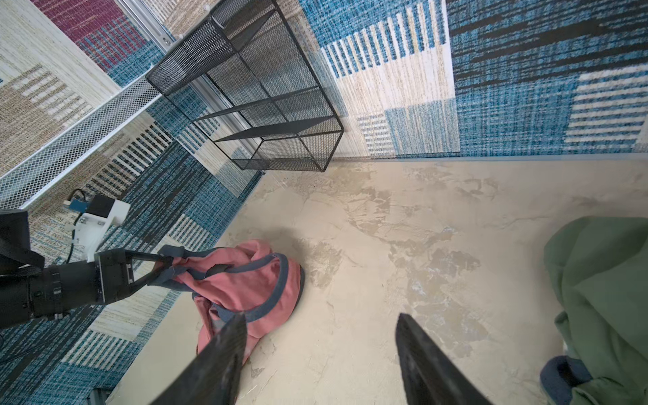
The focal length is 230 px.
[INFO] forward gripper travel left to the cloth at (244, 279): 23.2 centimetres
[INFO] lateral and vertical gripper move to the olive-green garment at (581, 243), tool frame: 26.4 centimetres right, 5.2 centimetres down
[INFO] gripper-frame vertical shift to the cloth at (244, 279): 20.3 centimetres down
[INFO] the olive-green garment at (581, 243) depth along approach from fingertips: 12.0 centimetres
